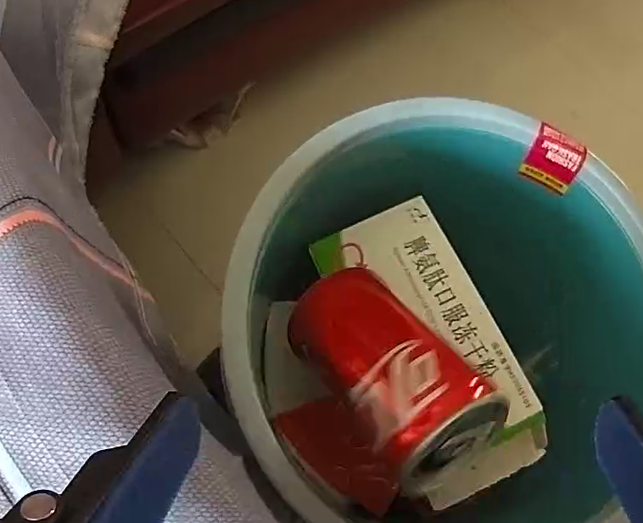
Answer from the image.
Ranking the spot at pixel (x=462, y=137) and the spot at pixel (x=236, y=209) by depth, the farther comes out as the spot at pixel (x=236, y=209).
The spot at pixel (x=595, y=8) lies at roughly 970 millimetres from the camera.
From the lens, the spot at pixel (x=494, y=447) is about 248 millimetres away.
For the spot at pixel (x=54, y=324) versus the spot at pixel (x=321, y=114), the deeper object is the spot at pixel (x=321, y=114).
The spot at pixel (x=614, y=74) lies at roughly 894 millimetres from the camera.
